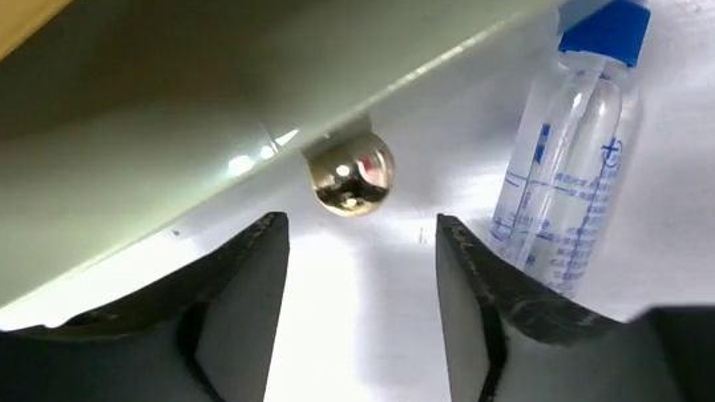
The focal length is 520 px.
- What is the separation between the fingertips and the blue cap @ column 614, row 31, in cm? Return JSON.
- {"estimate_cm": 8.8}
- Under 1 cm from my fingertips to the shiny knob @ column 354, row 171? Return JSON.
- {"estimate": false}
